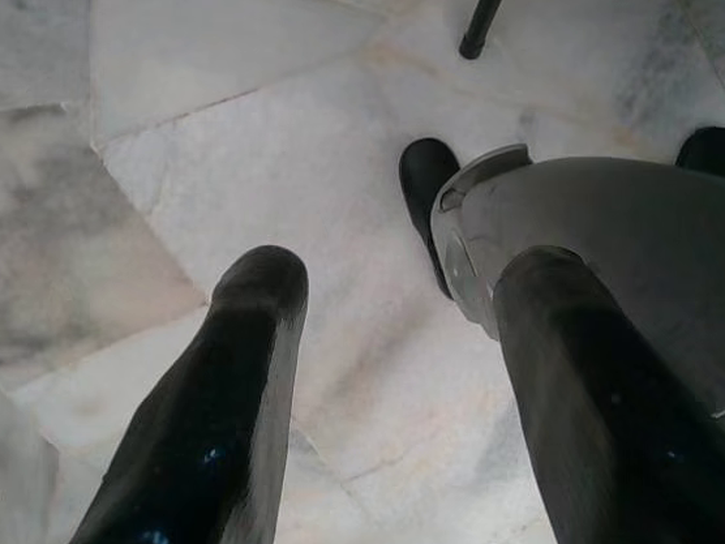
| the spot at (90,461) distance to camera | 69 cm. |
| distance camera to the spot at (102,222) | 61 cm. |
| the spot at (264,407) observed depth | 6 cm. |
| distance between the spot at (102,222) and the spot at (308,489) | 42 cm. |
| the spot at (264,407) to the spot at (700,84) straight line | 65 cm. |
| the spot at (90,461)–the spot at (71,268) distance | 26 cm. |
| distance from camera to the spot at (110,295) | 63 cm. |
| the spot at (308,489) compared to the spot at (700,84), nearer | The spot at (700,84). |
